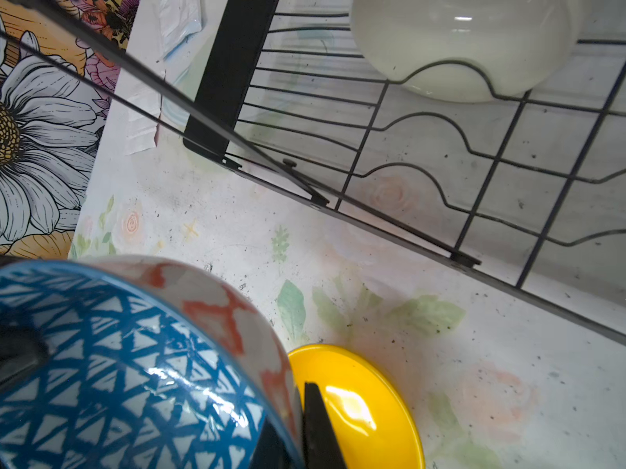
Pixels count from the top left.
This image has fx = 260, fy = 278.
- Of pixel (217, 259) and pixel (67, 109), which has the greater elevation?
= pixel (67, 109)
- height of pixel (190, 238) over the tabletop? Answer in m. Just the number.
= 0.000
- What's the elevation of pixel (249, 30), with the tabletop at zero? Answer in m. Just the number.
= 0.042
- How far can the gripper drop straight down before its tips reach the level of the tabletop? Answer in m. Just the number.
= 0.139
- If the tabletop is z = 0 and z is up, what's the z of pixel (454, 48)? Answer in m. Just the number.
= 0.034
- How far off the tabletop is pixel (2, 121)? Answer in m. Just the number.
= 0.107
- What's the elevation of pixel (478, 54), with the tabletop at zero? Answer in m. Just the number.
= 0.033
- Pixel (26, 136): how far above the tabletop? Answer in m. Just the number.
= 0.078
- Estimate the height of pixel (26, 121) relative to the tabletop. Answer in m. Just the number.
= 0.082
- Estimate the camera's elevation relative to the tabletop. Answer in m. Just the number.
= 0.224
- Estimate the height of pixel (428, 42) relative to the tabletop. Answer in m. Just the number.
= 0.039
